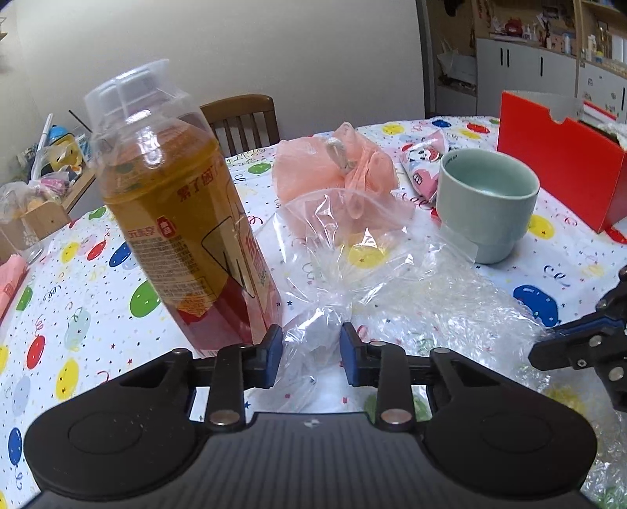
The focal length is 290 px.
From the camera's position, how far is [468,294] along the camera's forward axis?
0.193 meters

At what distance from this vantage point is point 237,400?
6.7 cm

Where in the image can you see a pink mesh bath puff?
(333, 168)

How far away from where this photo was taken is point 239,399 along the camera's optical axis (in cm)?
6.8

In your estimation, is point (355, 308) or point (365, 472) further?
point (355, 308)

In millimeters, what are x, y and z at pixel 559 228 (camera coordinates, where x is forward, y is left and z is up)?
(234, -273, 36)

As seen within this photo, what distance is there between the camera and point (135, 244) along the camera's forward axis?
12.0 centimetres

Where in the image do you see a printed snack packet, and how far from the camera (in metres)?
(423,165), 0.306 metres

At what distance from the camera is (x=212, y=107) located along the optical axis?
36.72 inches

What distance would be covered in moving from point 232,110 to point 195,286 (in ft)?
3.325

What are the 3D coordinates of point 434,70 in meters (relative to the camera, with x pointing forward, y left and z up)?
(2.379, -1.289, 1.978)

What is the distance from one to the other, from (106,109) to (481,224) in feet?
0.775

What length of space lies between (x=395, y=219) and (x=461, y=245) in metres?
0.060

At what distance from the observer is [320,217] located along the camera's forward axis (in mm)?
222

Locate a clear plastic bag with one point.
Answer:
(352, 239)

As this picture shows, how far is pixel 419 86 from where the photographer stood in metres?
1.119

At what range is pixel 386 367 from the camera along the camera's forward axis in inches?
3.44

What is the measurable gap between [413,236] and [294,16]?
3.541 feet

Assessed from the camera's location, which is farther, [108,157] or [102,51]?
[102,51]

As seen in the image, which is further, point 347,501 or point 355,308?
point 355,308

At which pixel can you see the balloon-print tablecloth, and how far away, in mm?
(98, 305), 264 mm
